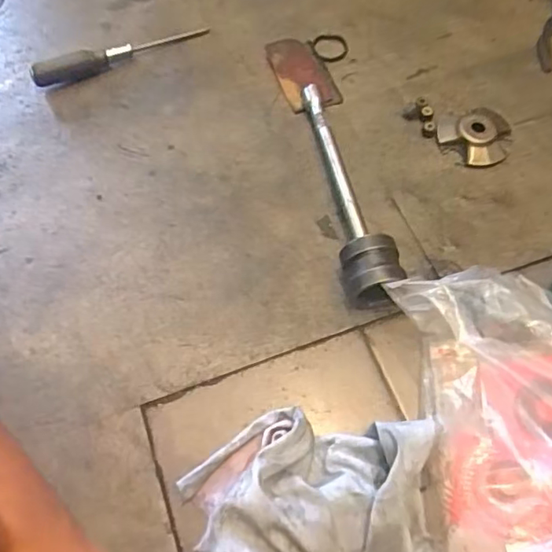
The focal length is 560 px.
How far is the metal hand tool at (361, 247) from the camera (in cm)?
53.4
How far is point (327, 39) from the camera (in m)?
0.65
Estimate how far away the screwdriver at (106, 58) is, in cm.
64.3
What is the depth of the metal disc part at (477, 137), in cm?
58.3
